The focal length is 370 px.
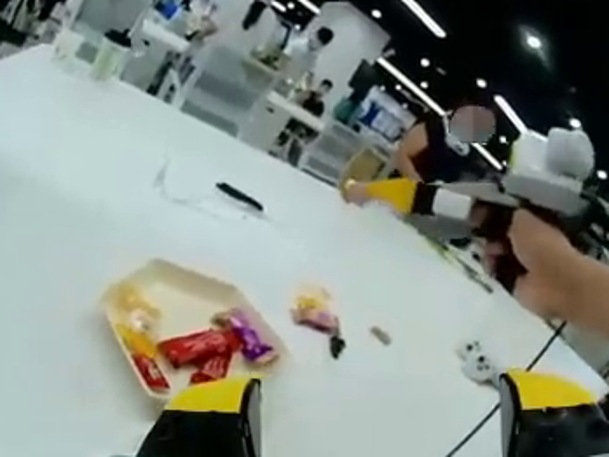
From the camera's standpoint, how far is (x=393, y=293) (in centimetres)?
86.2

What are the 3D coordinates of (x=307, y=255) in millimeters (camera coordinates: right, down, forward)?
(7, 57, 782)

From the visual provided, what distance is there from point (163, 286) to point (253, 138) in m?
2.738

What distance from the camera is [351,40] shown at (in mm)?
5329

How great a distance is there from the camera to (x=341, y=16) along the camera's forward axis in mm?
5301

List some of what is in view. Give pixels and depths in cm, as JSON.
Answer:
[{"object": "cream tray", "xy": [166, 288], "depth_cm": 43.0}, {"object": "loose yellow-pink snack", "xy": [314, 311], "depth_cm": 56.3}]

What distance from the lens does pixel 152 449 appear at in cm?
7.2

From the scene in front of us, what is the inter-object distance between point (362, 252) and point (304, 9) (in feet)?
19.313

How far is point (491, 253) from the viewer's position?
0.982ft

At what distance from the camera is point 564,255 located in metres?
0.237

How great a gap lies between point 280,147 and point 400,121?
96.89 inches

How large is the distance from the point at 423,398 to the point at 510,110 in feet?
17.572

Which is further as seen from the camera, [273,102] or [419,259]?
[273,102]

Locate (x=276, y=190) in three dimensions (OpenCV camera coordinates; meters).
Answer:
(-0.078, -0.102, 1.022)

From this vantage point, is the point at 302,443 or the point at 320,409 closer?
the point at 302,443

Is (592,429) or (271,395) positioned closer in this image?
(592,429)

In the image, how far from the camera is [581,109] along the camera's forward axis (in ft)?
11.426

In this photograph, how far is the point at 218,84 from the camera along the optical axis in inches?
75.21
